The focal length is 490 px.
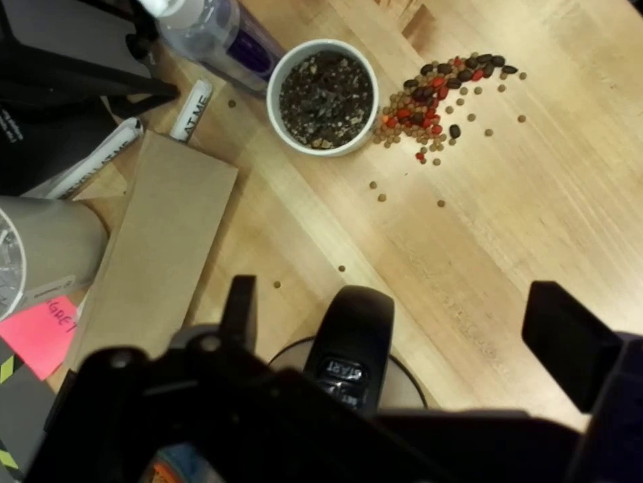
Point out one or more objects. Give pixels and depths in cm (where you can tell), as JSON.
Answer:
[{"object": "flat box", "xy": [161, 234], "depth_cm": 41.2}, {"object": "clear cup", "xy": [7, 258]}]

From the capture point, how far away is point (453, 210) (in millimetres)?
395

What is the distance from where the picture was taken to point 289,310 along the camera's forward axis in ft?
1.407

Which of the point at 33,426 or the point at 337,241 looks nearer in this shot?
the point at 337,241

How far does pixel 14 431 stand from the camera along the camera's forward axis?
1599mm

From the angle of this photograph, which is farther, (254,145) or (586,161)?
(254,145)

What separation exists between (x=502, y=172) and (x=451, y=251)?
72mm

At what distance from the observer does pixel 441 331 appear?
40.7cm

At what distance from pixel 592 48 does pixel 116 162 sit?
0.398 metres

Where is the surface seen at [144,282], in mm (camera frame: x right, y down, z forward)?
(-154, 36, 420)

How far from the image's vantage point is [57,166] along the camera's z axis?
17.04 inches

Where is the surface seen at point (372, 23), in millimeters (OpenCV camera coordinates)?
(40, -173, 393)

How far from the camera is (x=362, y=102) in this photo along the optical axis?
14.26 inches

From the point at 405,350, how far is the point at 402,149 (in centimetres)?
16.6

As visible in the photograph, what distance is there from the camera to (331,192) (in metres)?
0.412

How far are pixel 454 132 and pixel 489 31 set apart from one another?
7.9 cm

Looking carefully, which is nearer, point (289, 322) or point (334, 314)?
point (334, 314)

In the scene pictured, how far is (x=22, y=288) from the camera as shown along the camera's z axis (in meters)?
0.335
